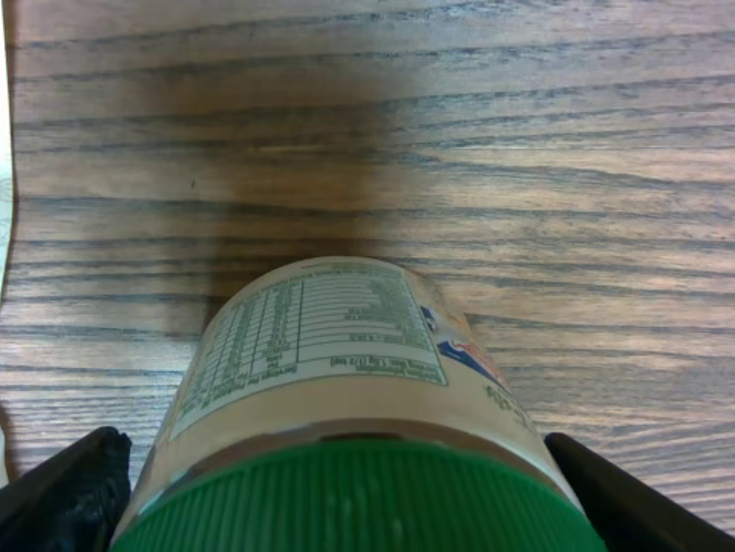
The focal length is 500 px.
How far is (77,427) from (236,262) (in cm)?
6.0

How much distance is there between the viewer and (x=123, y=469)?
93 millimetres

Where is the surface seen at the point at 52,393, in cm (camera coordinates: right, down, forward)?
(-7.6, 2.8, 11.5)

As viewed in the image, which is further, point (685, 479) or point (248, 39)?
point (685, 479)

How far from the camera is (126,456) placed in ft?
0.317

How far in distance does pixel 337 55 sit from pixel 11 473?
130 mm

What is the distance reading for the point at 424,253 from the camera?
0.112m

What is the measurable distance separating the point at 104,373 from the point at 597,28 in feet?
0.427

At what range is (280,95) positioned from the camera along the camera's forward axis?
0.097 metres

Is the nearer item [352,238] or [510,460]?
[510,460]

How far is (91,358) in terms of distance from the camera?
0.371 ft

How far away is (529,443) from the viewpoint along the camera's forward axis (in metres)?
0.067

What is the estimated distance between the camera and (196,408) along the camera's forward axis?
69mm

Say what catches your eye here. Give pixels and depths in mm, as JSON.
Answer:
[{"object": "green-lidded jar", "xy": [316, 353], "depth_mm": 70}]

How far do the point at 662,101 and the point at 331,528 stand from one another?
0.345ft

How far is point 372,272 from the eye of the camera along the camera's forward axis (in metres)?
0.100

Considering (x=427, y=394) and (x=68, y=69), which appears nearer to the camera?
(x=427, y=394)

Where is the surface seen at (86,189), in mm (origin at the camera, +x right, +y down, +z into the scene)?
(-58, -18, 99)
